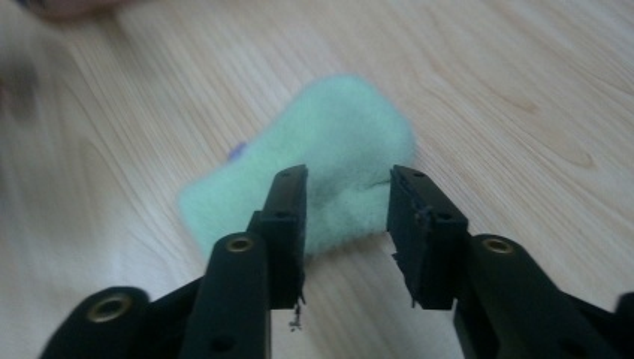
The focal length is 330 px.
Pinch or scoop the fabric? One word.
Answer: Pinch
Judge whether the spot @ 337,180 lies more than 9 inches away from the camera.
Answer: no
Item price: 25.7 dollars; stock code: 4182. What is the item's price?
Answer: 25.7 dollars
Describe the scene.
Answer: A soft, mint-green fabric item lies on a light surface with a wood-grain pattern. The two black fingers of a gripper reach in from the bottom, open on either side of part of the fabric. Something dark and blurry is partly visible at the top left.
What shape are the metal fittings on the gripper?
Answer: Round, like small rings
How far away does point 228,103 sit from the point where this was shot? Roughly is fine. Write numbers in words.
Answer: seven inches
